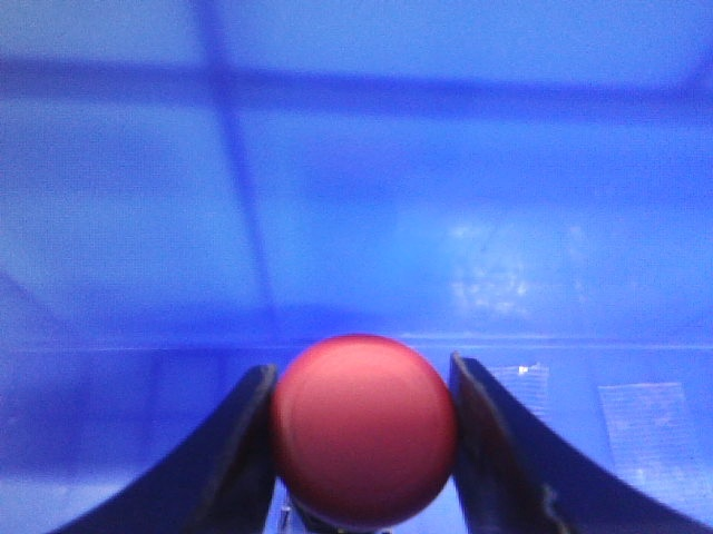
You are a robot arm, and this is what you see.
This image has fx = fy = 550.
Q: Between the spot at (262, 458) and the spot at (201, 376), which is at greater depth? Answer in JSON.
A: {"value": "spot at (201, 376)"}
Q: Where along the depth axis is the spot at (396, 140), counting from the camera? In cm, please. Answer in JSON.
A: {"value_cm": 9.5}
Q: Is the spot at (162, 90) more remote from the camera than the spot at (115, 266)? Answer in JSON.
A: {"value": false}
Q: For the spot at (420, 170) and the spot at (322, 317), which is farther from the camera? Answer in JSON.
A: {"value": "spot at (322, 317)"}
